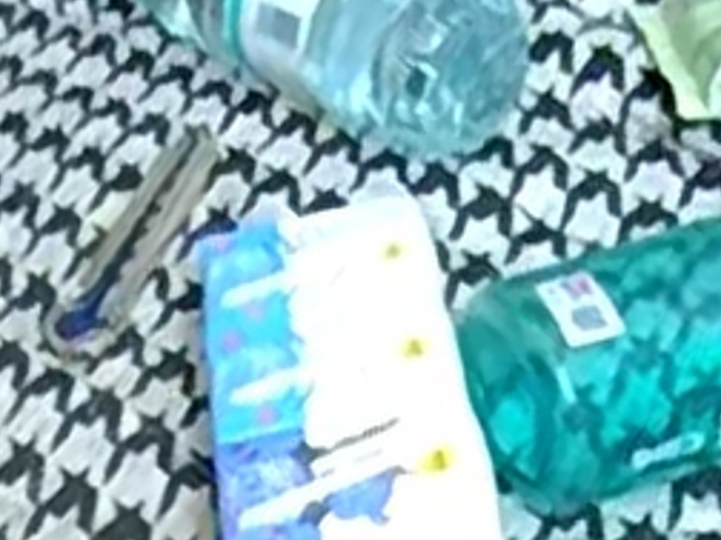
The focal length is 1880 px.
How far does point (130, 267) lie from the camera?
25.60 inches

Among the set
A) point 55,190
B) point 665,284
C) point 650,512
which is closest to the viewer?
point 650,512

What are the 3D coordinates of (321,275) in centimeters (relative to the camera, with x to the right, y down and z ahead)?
(-1.2, 0.2, 58.6)

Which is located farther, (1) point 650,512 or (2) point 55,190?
(2) point 55,190

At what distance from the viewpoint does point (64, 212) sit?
2.230 feet

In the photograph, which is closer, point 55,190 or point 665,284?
point 665,284

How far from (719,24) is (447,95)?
9.9cm

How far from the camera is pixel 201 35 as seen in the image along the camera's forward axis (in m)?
0.768

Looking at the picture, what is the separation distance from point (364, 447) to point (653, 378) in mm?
122

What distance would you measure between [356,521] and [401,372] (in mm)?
59

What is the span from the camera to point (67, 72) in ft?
2.527

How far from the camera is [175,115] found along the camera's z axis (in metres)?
0.727

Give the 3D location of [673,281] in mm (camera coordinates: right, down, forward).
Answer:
(101, 4, 626)

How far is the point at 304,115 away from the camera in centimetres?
72.5

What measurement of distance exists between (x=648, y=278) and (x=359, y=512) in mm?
168

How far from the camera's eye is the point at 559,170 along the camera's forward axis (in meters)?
0.678

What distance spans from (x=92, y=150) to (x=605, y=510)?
26.0cm

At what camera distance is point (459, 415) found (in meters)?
0.533

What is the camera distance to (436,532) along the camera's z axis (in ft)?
1.601

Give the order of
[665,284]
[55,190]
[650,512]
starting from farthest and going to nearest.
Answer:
1. [55,190]
2. [665,284]
3. [650,512]

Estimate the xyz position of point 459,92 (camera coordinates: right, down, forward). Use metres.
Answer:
(0.035, -0.064, 0.691)

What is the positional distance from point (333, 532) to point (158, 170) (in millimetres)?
239
